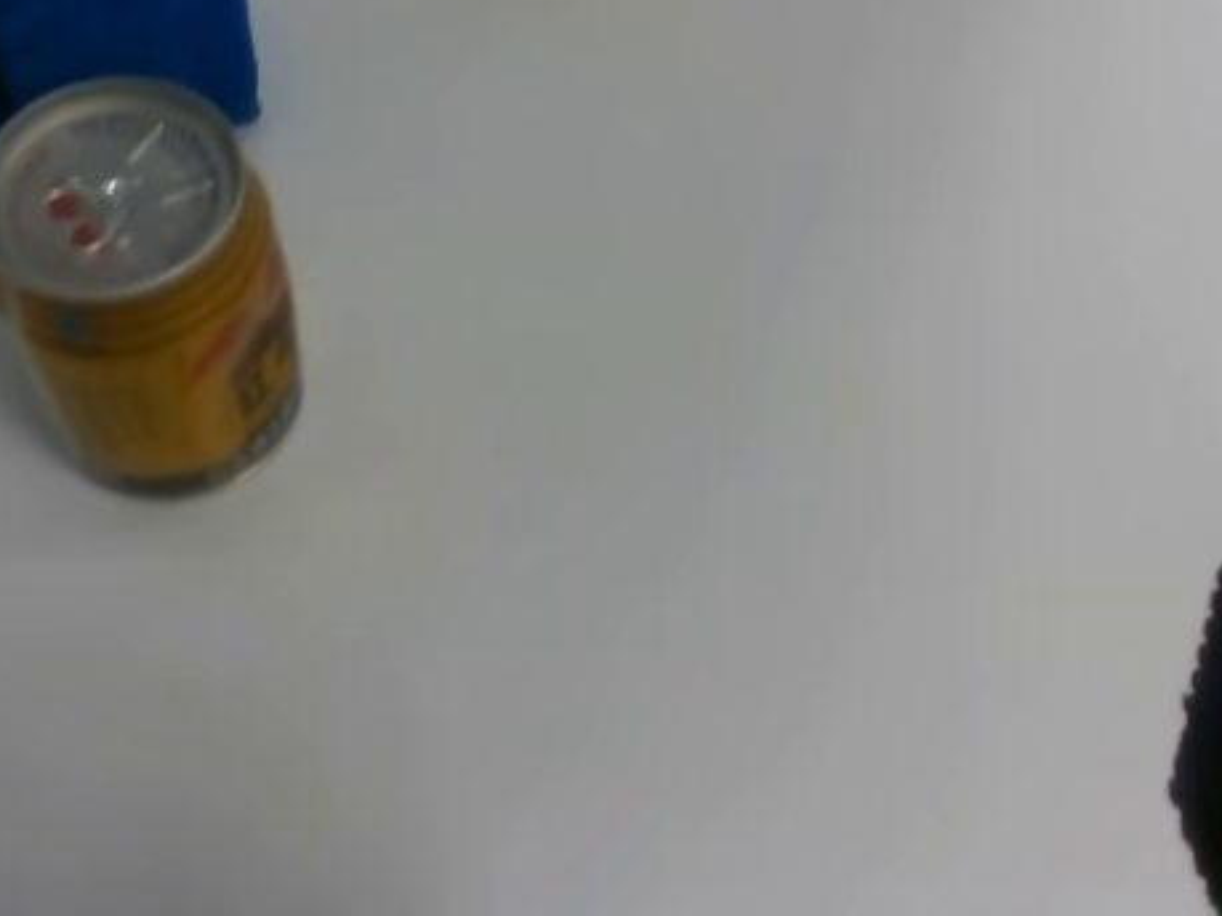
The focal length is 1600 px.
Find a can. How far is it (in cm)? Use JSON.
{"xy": [142, 288], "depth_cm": 34.4}
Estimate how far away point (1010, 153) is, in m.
0.474
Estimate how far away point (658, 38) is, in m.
0.501
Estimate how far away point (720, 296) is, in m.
0.445
